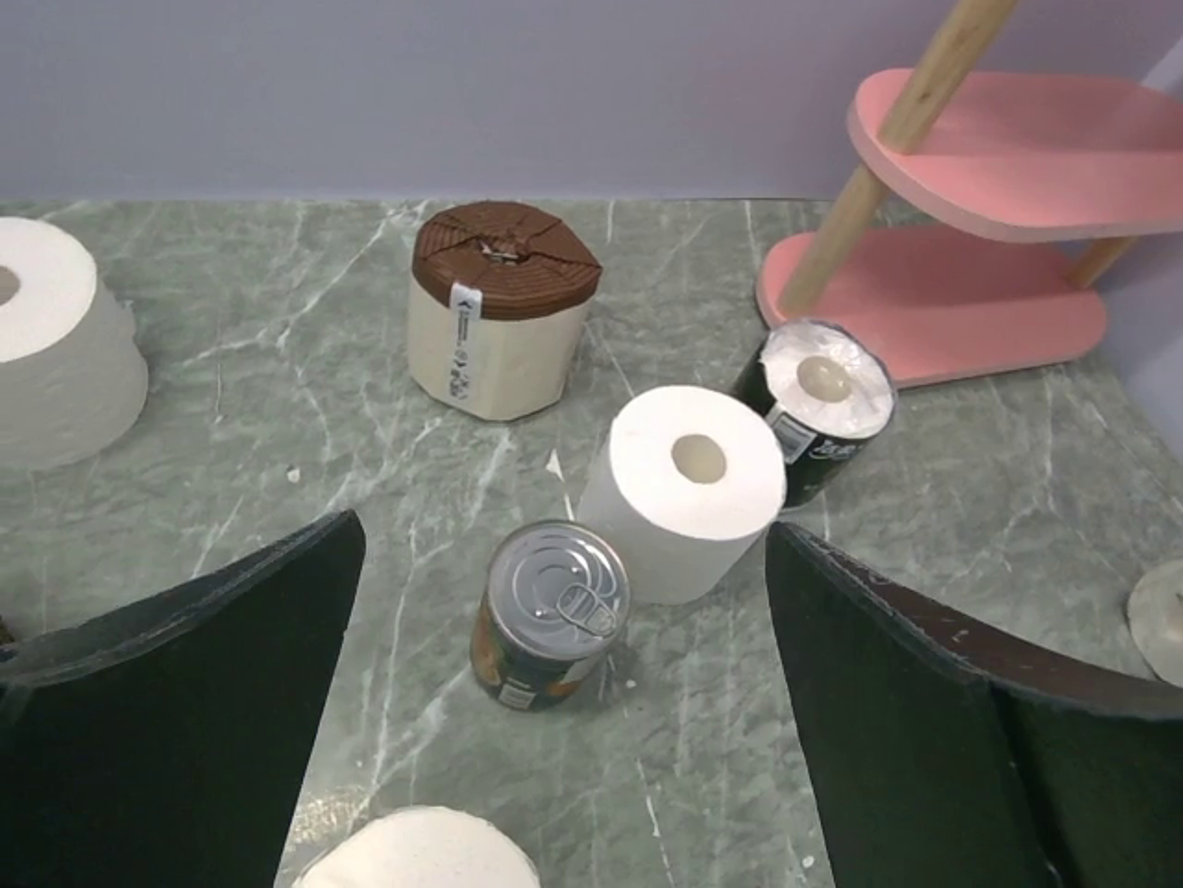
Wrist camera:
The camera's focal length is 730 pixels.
> From the viewpoint of someone looking back toward the camera, is the black-printed roll on their left or right?
Left
> To move the view from the brown lid over to the black-printed roll, should the frame pan right or left?
Right
